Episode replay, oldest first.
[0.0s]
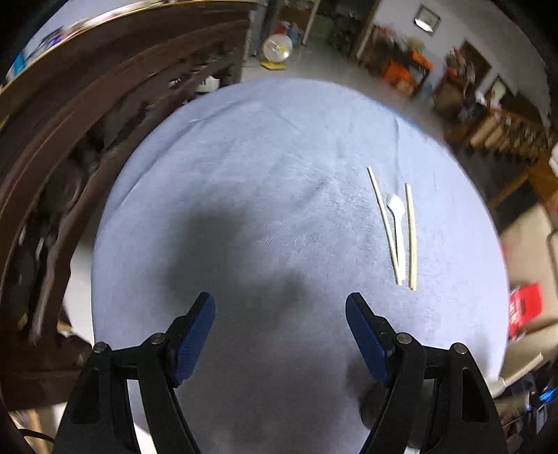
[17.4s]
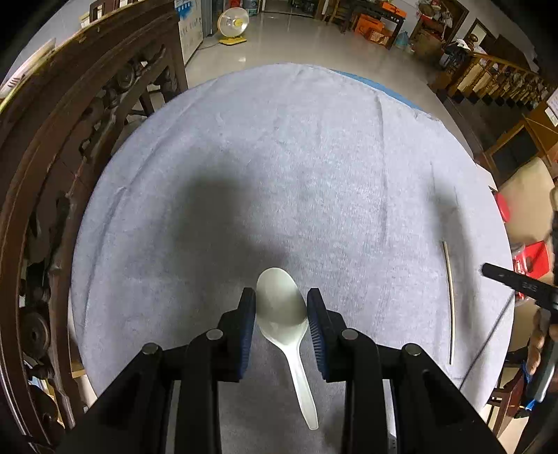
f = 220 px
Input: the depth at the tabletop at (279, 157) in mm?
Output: 267 mm
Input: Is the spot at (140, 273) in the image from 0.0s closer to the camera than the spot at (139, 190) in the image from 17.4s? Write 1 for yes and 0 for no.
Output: 1
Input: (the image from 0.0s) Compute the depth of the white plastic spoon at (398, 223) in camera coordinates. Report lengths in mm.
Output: 276 mm
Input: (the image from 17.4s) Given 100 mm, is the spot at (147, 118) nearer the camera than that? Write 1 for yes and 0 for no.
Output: 0
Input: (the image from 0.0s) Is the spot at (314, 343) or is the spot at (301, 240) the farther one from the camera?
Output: the spot at (301, 240)
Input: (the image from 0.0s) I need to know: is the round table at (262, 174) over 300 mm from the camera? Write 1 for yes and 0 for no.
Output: 0
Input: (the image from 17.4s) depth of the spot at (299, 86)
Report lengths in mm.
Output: 327 mm
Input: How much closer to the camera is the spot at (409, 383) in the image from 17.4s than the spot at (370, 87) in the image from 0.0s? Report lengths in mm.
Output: 2174 mm
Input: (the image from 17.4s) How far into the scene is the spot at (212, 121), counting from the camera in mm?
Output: 276 mm
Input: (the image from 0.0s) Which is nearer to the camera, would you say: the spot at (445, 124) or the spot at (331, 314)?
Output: the spot at (331, 314)
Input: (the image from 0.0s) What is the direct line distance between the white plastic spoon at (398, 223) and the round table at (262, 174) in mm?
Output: 203 mm
